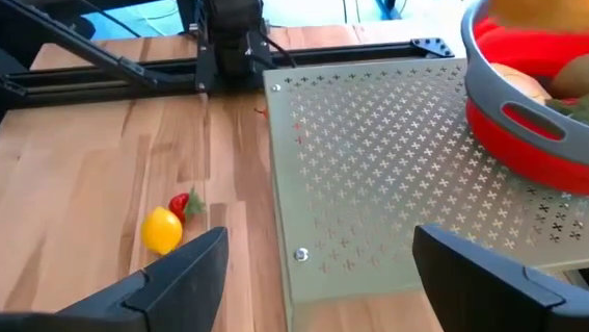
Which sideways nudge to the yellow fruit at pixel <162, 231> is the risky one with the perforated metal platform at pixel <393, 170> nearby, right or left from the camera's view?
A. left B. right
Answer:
B.
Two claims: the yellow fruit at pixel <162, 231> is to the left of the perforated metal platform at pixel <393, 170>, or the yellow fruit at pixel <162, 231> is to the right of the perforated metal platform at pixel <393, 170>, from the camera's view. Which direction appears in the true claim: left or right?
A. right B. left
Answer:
B.
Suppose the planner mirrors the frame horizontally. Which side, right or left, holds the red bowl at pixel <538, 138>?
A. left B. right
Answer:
A.
